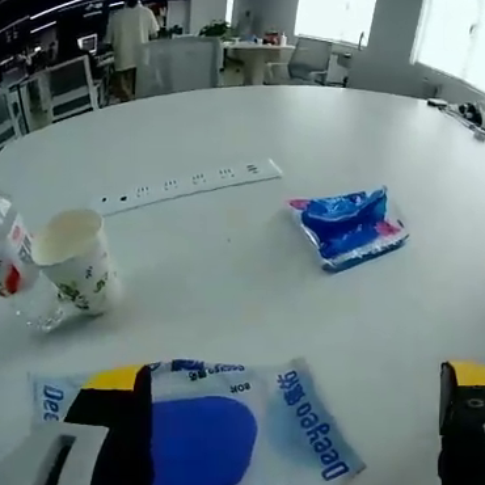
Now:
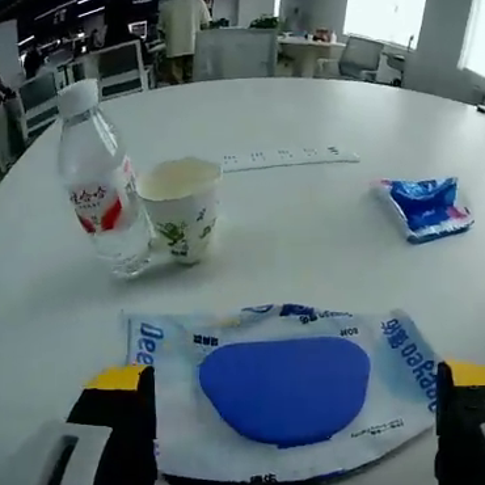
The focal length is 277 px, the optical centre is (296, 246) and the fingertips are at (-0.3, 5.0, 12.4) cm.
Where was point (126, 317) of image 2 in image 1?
[32, 380]
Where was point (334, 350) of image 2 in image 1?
[219, 411]
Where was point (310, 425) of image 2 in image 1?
out of view
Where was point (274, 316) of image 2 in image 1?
[164, 373]
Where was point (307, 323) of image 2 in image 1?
[195, 380]
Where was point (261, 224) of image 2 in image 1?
[164, 266]
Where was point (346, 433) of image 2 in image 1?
out of view
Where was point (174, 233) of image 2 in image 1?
[70, 291]
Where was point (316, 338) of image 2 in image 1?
[201, 398]
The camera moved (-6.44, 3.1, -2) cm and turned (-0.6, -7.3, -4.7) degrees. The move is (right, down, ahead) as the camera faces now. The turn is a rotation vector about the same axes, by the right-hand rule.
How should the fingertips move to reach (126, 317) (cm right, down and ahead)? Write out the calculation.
Same point in image 1: (32, 380)
Lens distortion: too large to triangulate
Depth ≈ 15.1 cm
Right of the camera ≈ -11.0 cm
Down from the camera ≈ 4.6 cm
From the fingertips = (right, down, depth) - fingertips = (-11.0, 4.6, 15.1) - (-0.3, 5.0, 12.4) = (-10.7, -0.4, 2.7) cm
Is that point where the fingertips would close? no
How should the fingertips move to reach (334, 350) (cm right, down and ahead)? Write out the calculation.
Same point in image 1: (219, 411)
Lens distortion: too large to triangulate
Depth ≈ 17.9 cm
Right of the camera ≈ 2.7 cm
Down from the camera ≈ 7.1 cm
From the fingertips = (right, down, depth) - fingertips = (2.7, 7.1, 17.9) - (-0.3, 5.0, 12.4) = (3.0, 2.1, 5.5) cm
Is that point where the fingertips would close? no
